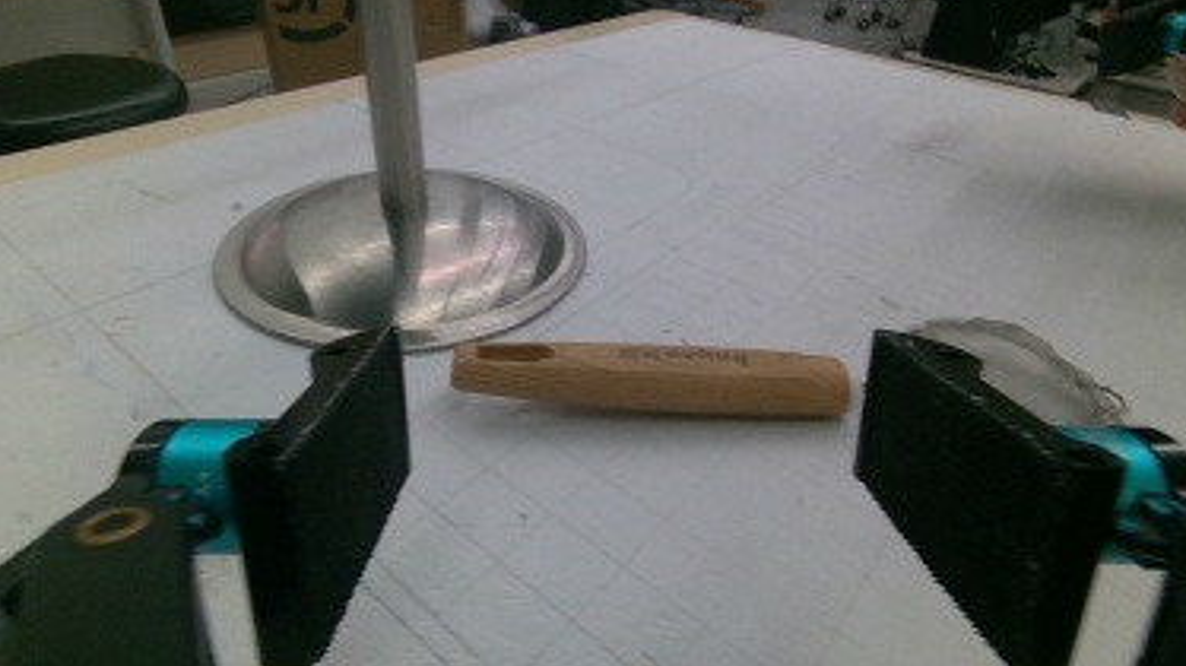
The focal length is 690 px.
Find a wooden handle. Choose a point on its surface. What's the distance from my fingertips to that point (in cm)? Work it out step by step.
Where the fingertips would meet: pixel (626, 385), depth ≈ 11.4 cm
Wooden handle: pixel (635, 378), depth ≈ 20.2 cm
Ahead = object depth - fingertip depth = 20.2 - 11.4 = 8.8 cm
Right of the fingertips ≈ 1.0 cm
Down from the fingertips ≈ 0.4 cm
Distance = √(ahead² + right² + down²) = √(8.8² + 1.0² + 0.4²) = 8.9 cm
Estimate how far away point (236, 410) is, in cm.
20.7
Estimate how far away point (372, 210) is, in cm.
29.2
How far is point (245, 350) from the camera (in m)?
0.230
